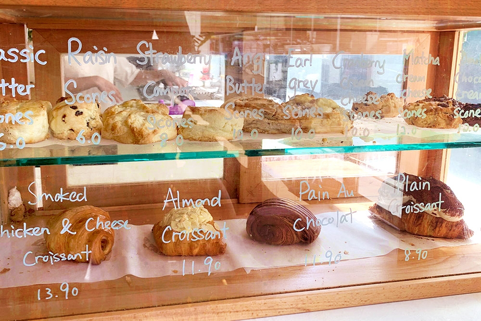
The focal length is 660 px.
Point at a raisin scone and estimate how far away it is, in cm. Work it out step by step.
Pixel: (75, 119)
Edge pixels: (49, 120), (101, 119)
Span in the image = sqrt((101 - 49)^2 + (120 - 119)^2) = 52 px
Real span ≈ 6.5 cm
Distance from the camera = focal length * real span / span in the image = 660 * 6.5 / 52 = 82.5 cm
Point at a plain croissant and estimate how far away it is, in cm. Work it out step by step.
Pixel: (82, 235)
Edge pixels: (47, 226), (113, 239)
Span in the image = sqrt((113 - 47)^2 + (239 - 226)^2) = 67 px
Real span ≈ 8.8 cm
Distance from the camera = focal length * real span / span in the image = 660 * 8.8 / 67 = 86.7 cm
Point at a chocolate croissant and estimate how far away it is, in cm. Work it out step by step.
Pixel: (281, 223)
Edge pixels: (247, 219), (320, 227)
Span in the image = sqrt((320 - 247)^2 + (227 - 219)^2) = 73 px
Real span ≈ 10.4 cm
Distance from the camera = focal length * real span / span in the image = 660 * 10.4 / 73 = 94.0 cm
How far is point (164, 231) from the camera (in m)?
0.90
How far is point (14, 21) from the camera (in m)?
0.79
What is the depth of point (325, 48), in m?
0.88
